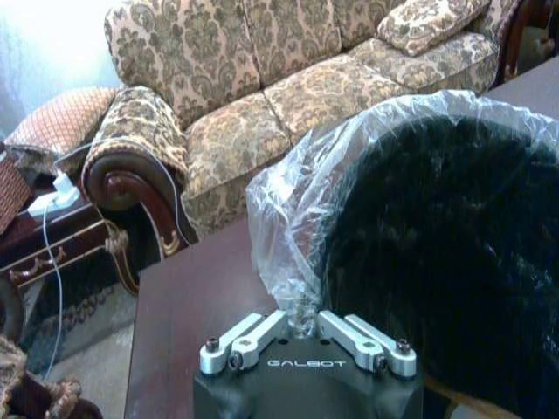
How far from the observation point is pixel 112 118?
1320 millimetres

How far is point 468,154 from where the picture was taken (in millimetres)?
261

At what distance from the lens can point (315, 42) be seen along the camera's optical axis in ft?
5.60

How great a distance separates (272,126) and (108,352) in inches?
45.59

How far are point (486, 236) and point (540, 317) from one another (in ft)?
0.23

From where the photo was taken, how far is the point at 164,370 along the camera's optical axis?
2.105 ft

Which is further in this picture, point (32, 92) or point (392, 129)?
point (32, 92)

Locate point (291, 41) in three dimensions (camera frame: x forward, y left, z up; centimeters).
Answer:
(167.8, -4.7, 76.0)

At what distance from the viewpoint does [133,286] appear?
149.0cm

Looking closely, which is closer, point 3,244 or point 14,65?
point 3,244

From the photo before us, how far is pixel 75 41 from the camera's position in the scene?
5.493 feet

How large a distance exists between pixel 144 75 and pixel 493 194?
1.69m

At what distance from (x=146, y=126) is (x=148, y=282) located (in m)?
0.68

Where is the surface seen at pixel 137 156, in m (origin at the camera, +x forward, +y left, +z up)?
(1.160, 0.597, 0.172)

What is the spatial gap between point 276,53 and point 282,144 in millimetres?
608

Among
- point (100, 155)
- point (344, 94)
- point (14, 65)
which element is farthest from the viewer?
point (14, 65)

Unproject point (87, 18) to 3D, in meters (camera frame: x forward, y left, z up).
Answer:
(1.649, 1.142, 0.849)

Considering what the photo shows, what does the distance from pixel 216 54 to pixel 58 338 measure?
1.45m

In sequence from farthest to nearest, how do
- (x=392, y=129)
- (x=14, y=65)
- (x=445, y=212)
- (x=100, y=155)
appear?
(x=14, y=65) > (x=100, y=155) > (x=445, y=212) > (x=392, y=129)

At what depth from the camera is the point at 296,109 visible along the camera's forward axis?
1.40 meters

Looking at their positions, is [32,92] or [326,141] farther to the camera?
[32,92]

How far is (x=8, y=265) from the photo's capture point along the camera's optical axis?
1.27m

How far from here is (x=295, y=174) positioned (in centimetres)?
23.9
